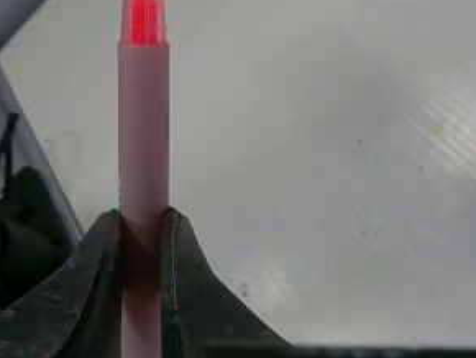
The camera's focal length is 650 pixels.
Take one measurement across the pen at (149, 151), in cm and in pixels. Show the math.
Real span ≈ 1.1 cm
Edges: (119, 151), (168, 151)
Span in pixels = 168 − 119 = 49 px
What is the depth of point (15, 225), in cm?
47.0
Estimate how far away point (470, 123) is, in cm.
37.1
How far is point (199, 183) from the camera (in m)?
0.47
